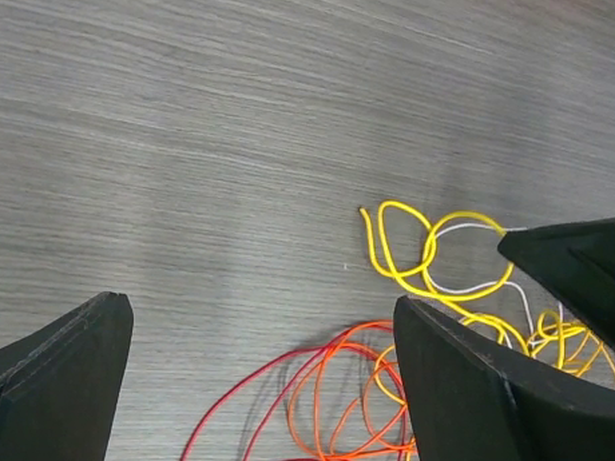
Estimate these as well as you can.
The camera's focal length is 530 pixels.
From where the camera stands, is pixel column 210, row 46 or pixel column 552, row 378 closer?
Pixel column 552, row 378
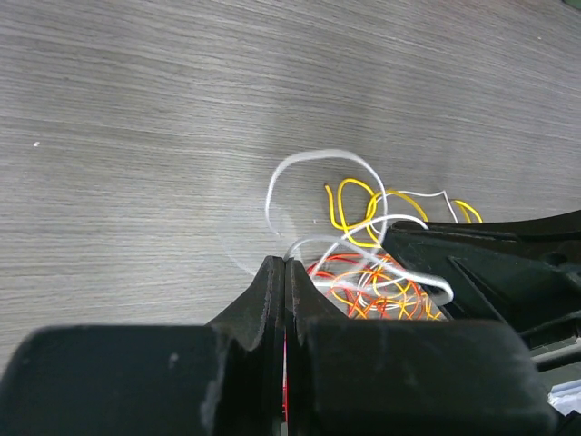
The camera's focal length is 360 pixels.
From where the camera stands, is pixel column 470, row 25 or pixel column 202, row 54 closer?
Pixel column 202, row 54
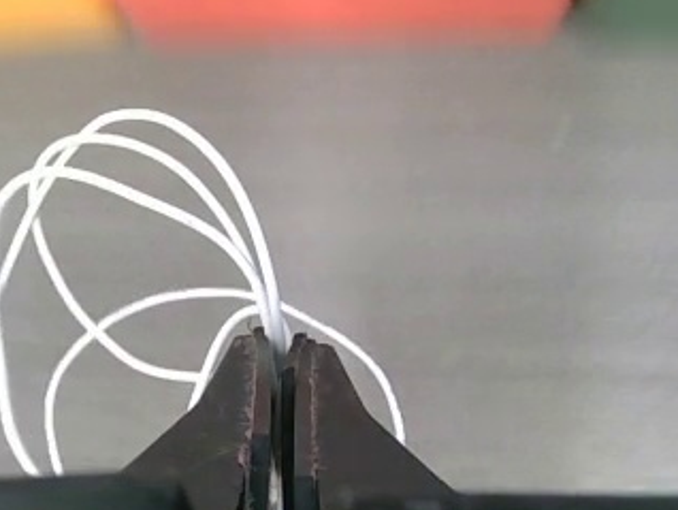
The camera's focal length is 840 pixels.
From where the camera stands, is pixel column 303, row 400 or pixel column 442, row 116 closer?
Pixel column 303, row 400
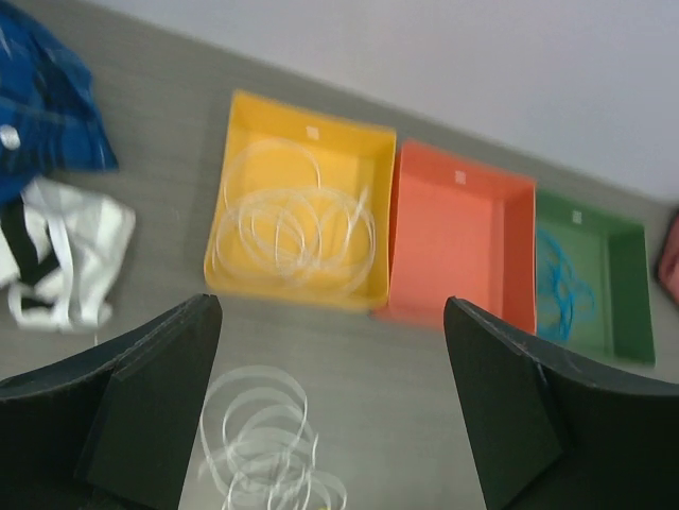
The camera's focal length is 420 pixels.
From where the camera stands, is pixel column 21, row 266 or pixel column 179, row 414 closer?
Pixel column 179, row 414
